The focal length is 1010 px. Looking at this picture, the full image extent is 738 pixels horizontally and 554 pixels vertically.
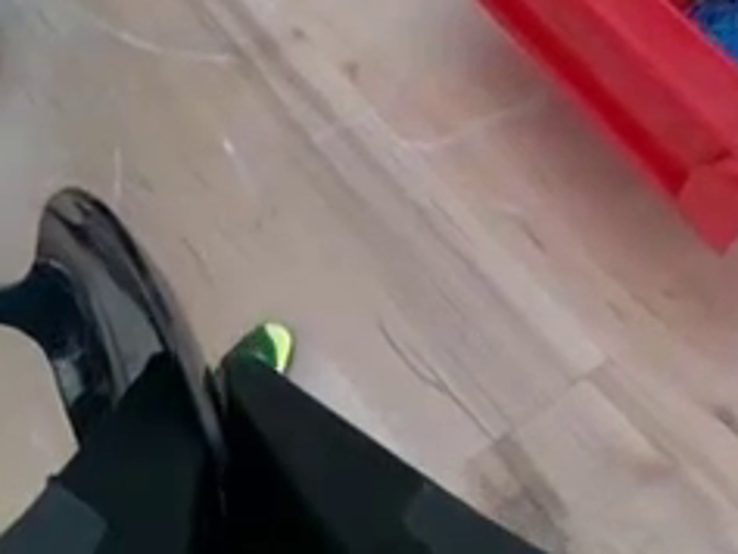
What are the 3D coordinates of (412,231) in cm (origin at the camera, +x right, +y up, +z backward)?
(0.8, 1.0, -22.9)

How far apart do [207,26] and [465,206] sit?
79mm

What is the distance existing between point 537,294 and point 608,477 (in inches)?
1.50

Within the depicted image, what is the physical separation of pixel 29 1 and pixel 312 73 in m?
0.083

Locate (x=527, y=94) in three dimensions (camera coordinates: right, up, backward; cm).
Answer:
(3.4, 4.1, -23.8)

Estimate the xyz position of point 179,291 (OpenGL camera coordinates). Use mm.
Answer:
(-43, -3, -228)

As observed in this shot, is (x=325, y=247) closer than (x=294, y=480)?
No

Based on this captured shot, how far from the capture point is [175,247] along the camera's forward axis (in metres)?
0.232

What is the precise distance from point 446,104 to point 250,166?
1.82 inches

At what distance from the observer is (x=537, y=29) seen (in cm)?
20.6

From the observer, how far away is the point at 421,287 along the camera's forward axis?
225 millimetres

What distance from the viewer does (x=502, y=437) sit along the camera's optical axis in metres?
0.214

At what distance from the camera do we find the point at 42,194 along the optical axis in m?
0.240

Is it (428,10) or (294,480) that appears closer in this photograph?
(294,480)

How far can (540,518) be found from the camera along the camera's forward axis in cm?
20.9

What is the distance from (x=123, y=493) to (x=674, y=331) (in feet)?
0.541

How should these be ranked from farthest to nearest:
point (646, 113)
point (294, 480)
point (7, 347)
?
point (7, 347)
point (646, 113)
point (294, 480)

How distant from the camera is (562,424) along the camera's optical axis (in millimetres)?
214

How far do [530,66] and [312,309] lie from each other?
7.4 centimetres

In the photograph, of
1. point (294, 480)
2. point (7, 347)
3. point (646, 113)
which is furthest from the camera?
point (7, 347)

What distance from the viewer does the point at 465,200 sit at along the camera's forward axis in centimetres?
23.1

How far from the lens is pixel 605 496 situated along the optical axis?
0.209 meters

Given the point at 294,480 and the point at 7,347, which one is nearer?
the point at 294,480
